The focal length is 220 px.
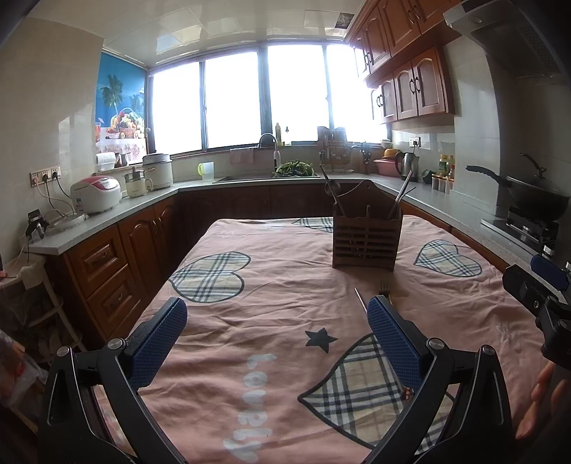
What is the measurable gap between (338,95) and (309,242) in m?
2.03

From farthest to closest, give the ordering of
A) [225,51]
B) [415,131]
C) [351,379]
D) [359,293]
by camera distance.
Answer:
1. [225,51]
2. [415,131]
3. [359,293]
4. [351,379]

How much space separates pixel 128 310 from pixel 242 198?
3.489 feet

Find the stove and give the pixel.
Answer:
(516, 230)

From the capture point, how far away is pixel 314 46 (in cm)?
169.0

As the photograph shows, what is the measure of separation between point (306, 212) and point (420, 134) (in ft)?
3.98

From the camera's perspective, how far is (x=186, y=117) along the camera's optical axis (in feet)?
6.69

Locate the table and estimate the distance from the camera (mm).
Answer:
(286, 286), 405 mm

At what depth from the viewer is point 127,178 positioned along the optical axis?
1.31m

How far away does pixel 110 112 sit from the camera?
136.1cm

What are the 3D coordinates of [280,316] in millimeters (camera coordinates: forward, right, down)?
(326, 9, 127)

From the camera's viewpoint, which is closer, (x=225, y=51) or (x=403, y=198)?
(x=403, y=198)

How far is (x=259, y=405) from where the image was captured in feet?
0.61

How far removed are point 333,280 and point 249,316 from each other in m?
0.18

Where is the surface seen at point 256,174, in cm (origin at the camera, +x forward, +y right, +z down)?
(199.4, -17.4, -55.5)

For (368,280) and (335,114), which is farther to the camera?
(335,114)

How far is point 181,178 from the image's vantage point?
2.07m

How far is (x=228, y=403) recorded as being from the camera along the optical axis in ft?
0.61

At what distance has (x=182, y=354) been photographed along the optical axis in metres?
0.25
